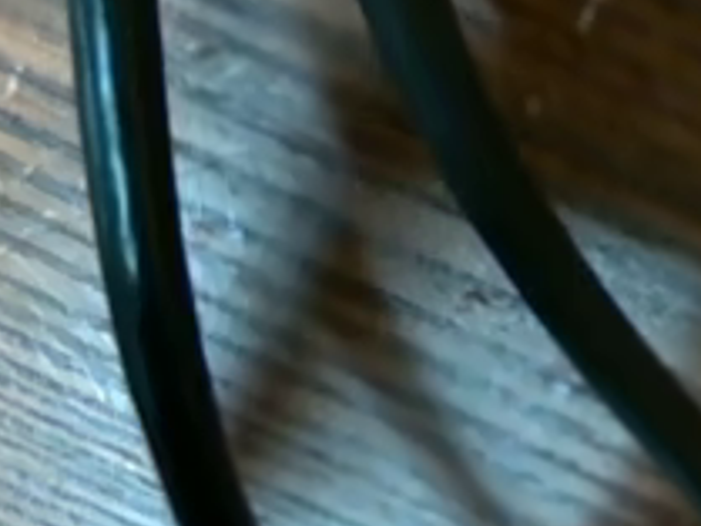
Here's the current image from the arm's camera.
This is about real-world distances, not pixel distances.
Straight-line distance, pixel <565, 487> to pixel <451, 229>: 0.025 metres.
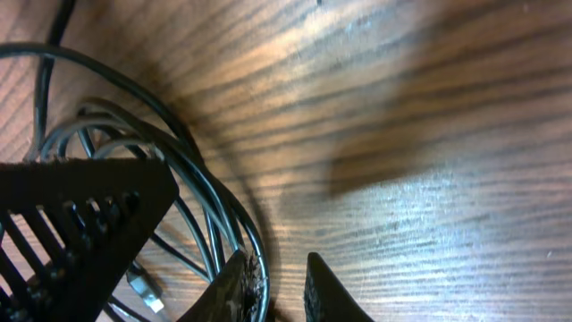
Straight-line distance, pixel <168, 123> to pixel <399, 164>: 0.088 metres.
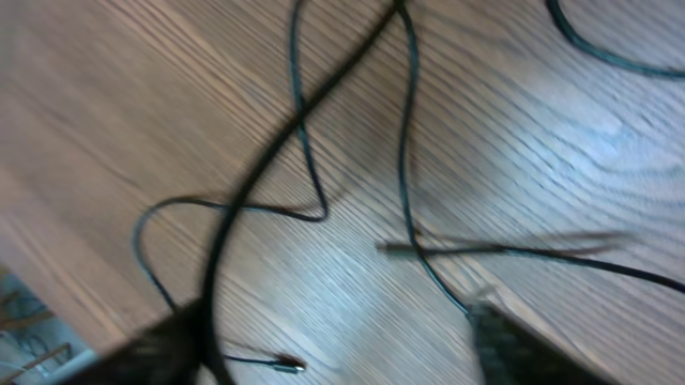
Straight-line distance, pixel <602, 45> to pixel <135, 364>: 0.256 metres.
